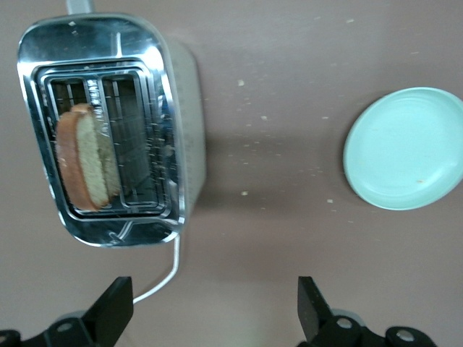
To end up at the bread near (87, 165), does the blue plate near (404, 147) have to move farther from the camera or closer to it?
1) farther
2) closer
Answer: 2
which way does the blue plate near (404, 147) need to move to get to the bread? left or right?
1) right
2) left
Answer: 2
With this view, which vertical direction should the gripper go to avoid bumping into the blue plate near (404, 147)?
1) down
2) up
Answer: 1
